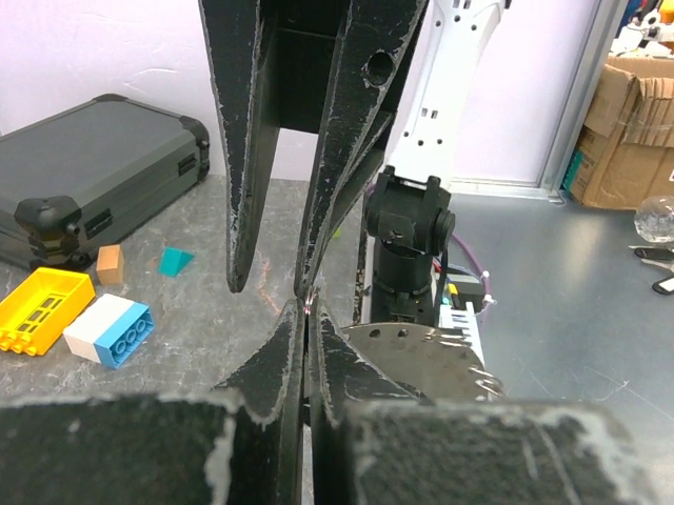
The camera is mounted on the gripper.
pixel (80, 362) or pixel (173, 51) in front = Pixel (80, 362)
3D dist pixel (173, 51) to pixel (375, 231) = 19.3 inches
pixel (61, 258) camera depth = 20.5 inches
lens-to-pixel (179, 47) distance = 28.1 inches
